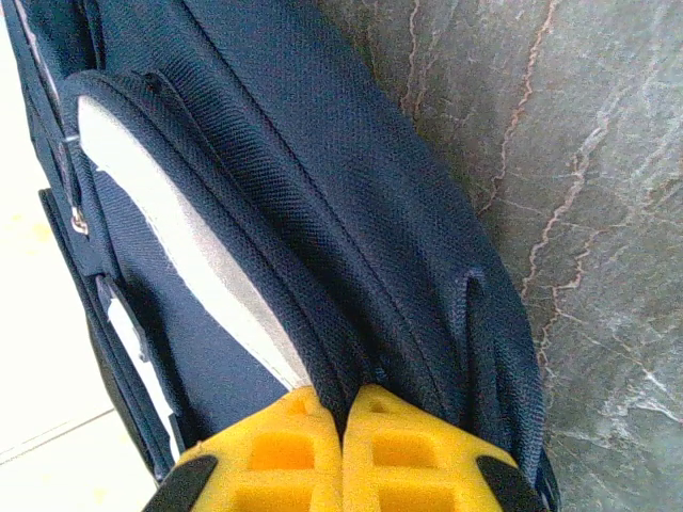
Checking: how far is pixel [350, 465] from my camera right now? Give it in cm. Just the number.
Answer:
6.1
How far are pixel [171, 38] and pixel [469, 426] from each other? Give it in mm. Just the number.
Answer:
109
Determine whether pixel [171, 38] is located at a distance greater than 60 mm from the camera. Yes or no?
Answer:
Yes
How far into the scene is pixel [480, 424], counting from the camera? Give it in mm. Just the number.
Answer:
84
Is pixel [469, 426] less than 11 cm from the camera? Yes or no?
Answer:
Yes
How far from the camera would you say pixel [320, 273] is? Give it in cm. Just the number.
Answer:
8.9
